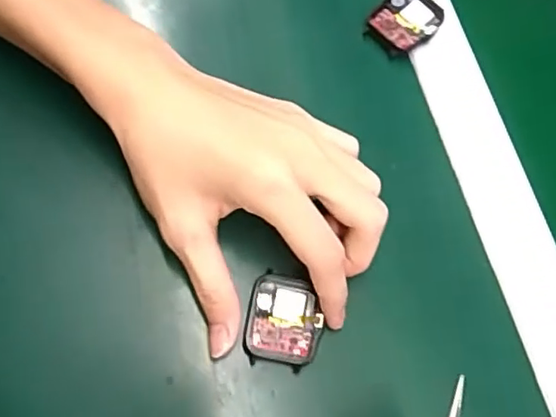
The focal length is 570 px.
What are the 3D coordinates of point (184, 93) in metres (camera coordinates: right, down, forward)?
(-0.046, -0.057, 0.279)

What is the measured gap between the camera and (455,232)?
333mm

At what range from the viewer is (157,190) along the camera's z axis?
10.58 inches

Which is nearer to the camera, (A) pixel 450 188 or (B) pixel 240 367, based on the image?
(B) pixel 240 367

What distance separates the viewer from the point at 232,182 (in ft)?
0.851

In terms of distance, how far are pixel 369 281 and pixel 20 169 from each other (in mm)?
208

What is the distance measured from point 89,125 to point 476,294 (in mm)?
237

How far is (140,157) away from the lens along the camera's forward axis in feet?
0.866

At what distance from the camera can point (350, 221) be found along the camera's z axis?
0.917 ft

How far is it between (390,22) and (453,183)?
11.1cm

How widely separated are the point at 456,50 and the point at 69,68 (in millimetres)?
234

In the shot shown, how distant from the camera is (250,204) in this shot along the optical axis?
26.3 cm

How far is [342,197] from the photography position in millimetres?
273

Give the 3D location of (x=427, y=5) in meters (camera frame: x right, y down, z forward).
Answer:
(0.096, -0.130, 0.370)

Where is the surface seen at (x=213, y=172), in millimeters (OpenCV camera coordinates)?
(-30, -16, 260)

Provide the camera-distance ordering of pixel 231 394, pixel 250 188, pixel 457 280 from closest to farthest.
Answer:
1. pixel 250 188
2. pixel 231 394
3. pixel 457 280

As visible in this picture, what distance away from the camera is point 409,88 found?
1.173 ft

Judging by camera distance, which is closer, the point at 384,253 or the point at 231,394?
the point at 231,394

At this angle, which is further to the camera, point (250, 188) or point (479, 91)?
point (479, 91)

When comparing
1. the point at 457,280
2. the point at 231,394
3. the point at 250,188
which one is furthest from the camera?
the point at 457,280

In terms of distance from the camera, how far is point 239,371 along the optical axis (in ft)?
0.968

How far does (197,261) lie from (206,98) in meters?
0.080

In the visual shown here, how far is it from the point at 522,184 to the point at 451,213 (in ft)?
0.151
